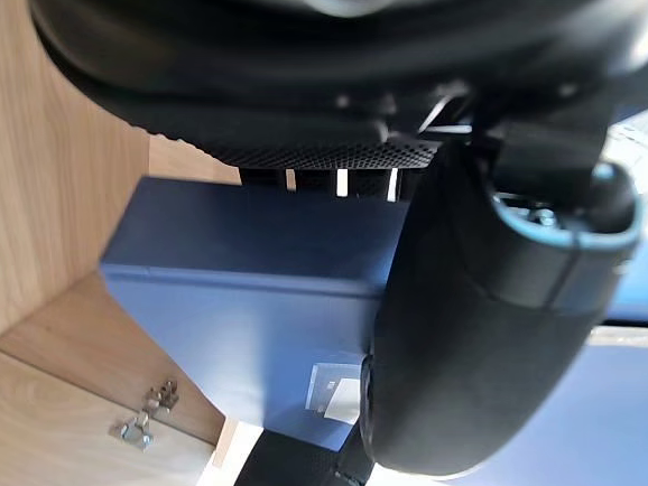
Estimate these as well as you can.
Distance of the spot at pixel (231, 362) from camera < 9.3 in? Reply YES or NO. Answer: YES
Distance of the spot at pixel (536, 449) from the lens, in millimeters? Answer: 134 mm, roughly.
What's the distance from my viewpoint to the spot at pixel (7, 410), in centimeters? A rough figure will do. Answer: Its depth is about 46 cm.
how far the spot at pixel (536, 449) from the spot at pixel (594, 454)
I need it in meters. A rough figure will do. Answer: I'd say 0.03 m.
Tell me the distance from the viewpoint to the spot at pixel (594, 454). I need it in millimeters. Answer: Approximately 134 mm.
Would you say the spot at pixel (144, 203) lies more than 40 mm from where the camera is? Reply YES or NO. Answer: YES
